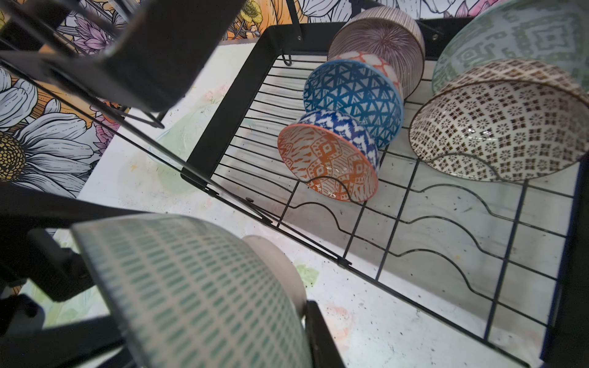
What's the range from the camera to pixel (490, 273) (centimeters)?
approximately 19.9 centimeters

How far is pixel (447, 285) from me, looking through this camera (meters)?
approximately 0.208 meters

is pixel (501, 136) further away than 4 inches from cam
yes

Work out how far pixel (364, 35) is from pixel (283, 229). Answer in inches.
approximately 10.1 inches

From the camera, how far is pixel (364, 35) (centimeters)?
approximately 25.8 centimeters

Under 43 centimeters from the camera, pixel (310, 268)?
yes

